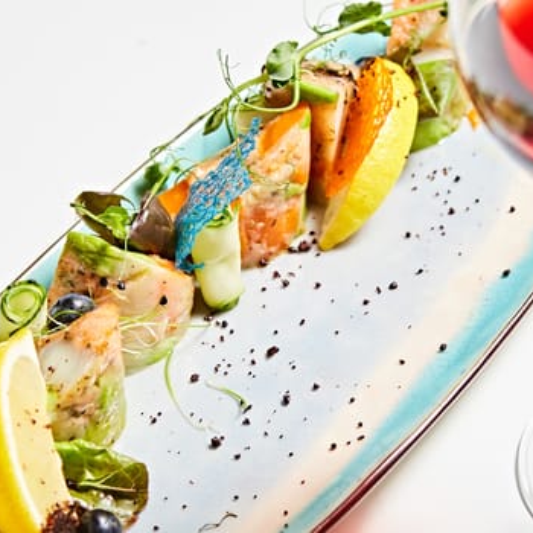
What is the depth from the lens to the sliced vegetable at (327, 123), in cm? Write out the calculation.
Edges: (322, 60), (322, 203)
Physical size across the line of sight ≈ 4.5 cm
Size in the image = 203 - 60 = 143 px
Focal length ≈ 2670 px
Distance = focal length · physical size / size in the image = 2670 · 4.5 / 143 = 84.0 cm
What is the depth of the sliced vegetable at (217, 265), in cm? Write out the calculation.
Edges: (218, 214), (225, 310)
Physical size across the line of sight ≈ 2.9 cm
Size in the image = √((225 - 218)² + (310 - 214)²) = 96 px
Distance = focal length · physical size / size in the image = 2670 · 2.9 / 96 = 80.7 cm
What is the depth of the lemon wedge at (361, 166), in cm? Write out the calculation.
Edges: (385, 58), (330, 249)
Physical size across the line of sight ≈ 6.3 cm
Size in the image = √((385 - 330)² + (249 - 58)²) = 199 px
Distance = focal length · physical size / size in the image = 2670 · 6.3 / 199 = 84.5 cm
